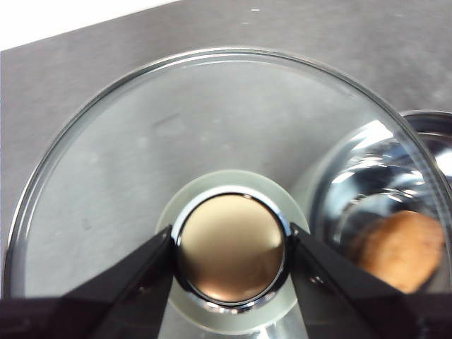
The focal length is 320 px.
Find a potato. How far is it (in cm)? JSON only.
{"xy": [402, 250], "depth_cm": 30.4}
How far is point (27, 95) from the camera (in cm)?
45.2
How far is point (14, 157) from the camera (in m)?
0.425
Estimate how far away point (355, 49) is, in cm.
47.6
